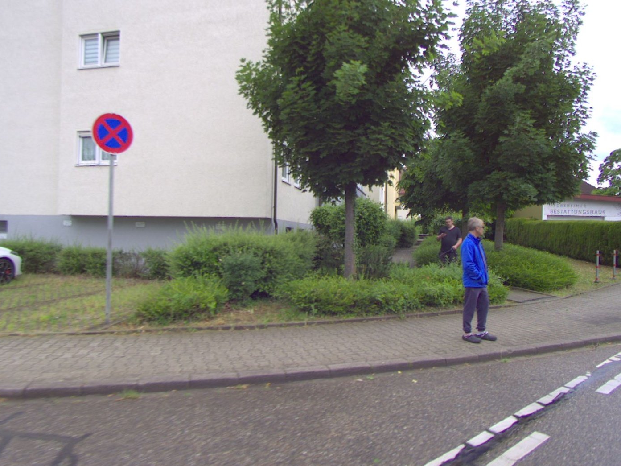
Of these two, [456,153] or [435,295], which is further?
[456,153]

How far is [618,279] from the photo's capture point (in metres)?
14.1

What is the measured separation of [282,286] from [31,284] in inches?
297

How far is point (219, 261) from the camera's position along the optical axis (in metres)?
7.69

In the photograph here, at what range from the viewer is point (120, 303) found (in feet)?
27.0

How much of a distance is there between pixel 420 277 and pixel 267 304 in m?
3.29

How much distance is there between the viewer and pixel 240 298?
300 inches

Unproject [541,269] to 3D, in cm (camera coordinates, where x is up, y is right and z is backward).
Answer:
(-90, 590, -1154)

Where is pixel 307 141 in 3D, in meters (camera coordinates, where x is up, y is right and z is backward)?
(1.64, -0.07, -8.28)

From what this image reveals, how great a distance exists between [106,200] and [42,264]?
267 cm

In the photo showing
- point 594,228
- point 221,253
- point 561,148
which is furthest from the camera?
point 594,228

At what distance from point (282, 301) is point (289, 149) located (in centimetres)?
309

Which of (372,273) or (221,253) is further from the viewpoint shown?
(372,273)

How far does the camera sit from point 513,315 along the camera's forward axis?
8.15 metres

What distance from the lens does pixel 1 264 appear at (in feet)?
35.3

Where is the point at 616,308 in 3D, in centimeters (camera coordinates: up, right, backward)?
(-146, 612, -909)

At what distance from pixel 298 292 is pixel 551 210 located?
3055cm

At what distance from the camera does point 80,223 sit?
1360cm

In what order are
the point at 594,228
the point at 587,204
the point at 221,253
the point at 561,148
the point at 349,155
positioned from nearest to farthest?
the point at 221,253 → the point at 349,155 → the point at 561,148 → the point at 594,228 → the point at 587,204

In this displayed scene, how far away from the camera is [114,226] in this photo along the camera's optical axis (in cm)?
1333

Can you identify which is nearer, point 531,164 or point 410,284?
point 410,284

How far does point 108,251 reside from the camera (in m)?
12.1

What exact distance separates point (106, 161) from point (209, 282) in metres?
7.51
